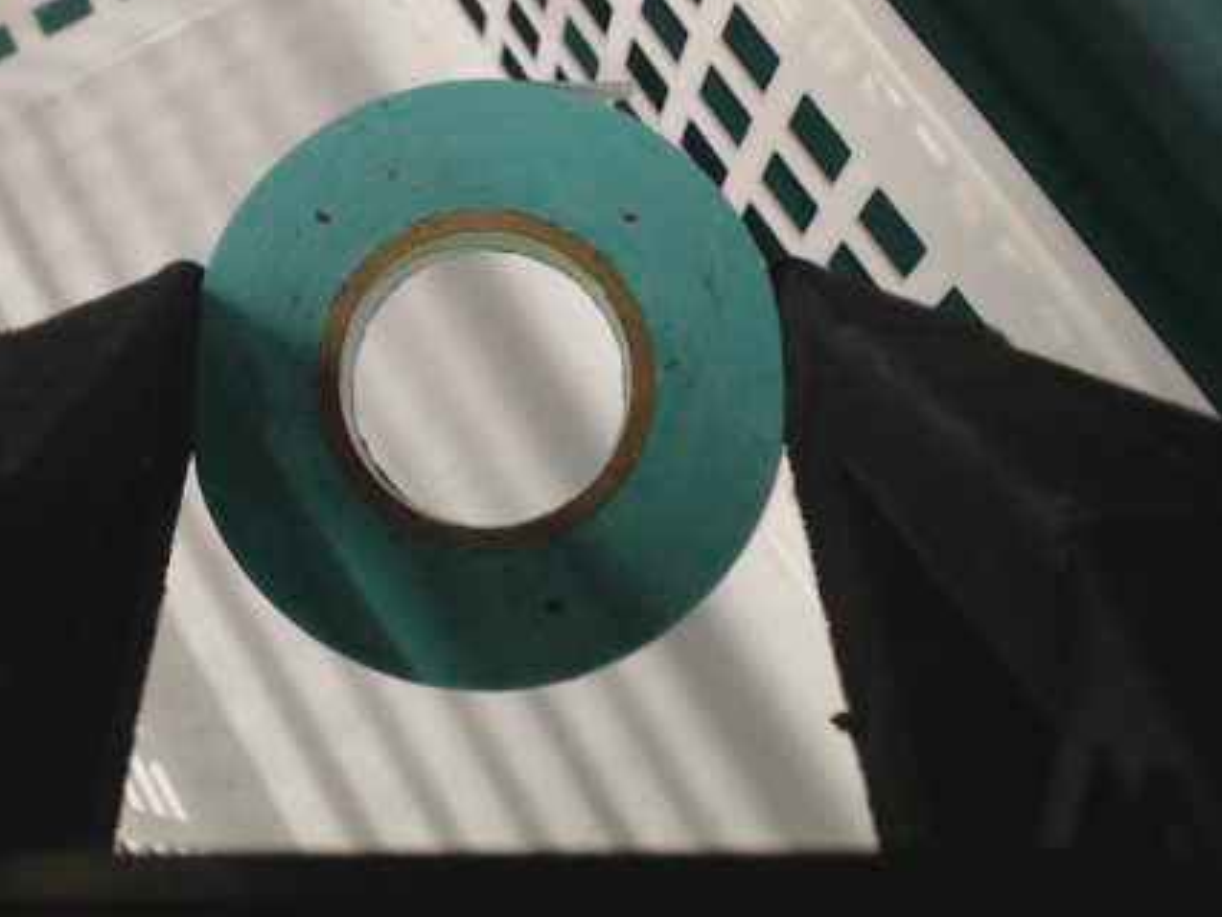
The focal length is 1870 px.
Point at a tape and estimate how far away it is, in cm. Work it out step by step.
Pixel: (435, 171)
Edge pixels: (479, 685), (502, 84)
Size in the image = sqrt((502 - 479)^2 + (685 - 84)^2) = 601 px
Actual size ≈ 5.1 cm
Depth = focal length * actual size / size in the image = 1870 * 5.1 / 601 = 15.9 cm
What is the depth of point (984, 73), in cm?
36.0
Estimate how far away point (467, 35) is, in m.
0.348
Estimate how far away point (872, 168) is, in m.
0.230
